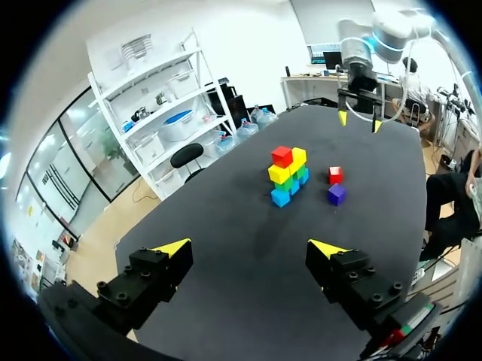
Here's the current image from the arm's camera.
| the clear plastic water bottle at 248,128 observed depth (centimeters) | 170 |
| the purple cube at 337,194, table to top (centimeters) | 3 |
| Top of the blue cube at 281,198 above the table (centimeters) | 3 |
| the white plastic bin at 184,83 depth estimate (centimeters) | 123 |
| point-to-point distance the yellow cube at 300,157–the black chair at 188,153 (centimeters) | 112 |
